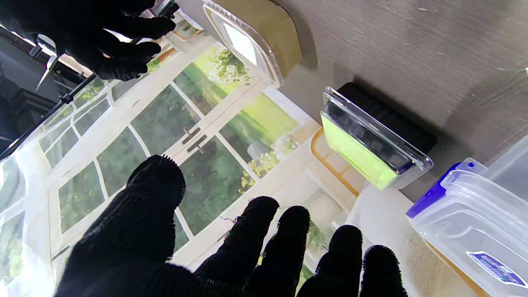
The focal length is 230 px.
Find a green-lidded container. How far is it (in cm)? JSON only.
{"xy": [391, 163], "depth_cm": 25.8}
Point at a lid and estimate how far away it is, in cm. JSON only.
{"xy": [239, 30], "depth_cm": 31.0}
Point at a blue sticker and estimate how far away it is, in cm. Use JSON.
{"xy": [497, 269], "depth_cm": 19.1}
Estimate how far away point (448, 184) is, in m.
0.160
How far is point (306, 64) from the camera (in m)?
0.372
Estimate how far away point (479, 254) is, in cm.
19.8
